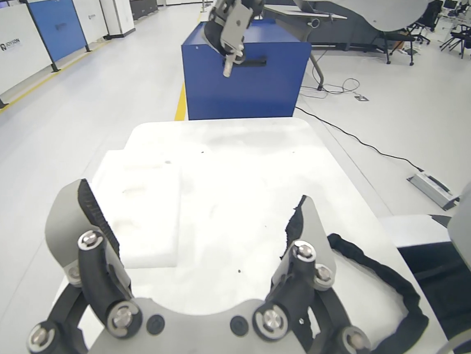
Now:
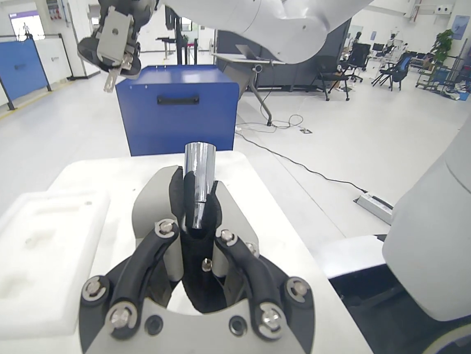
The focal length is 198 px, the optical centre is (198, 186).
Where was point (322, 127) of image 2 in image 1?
[380, 95]
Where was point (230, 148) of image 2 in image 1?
[290, 115]
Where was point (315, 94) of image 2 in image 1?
[375, 55]
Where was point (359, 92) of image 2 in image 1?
[425, 56]
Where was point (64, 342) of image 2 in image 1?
[169, 272]
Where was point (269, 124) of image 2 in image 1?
[320, 88]
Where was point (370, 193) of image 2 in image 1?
[426, 172]
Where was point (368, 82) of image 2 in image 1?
[436, 45]
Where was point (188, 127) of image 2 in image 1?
[250, 91]
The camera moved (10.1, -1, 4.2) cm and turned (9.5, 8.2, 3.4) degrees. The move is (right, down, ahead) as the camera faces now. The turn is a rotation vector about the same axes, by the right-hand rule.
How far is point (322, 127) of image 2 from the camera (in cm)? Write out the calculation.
Same point in image 1: (380, 95)
Lens distortion: too large to triangulate
Estimated depth: about 252.0 cm
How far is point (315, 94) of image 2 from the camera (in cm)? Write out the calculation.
Same point in image 1: (375, 55)
Lens distortion: too large to triangulate
Estimated depth: about 393.6 cm
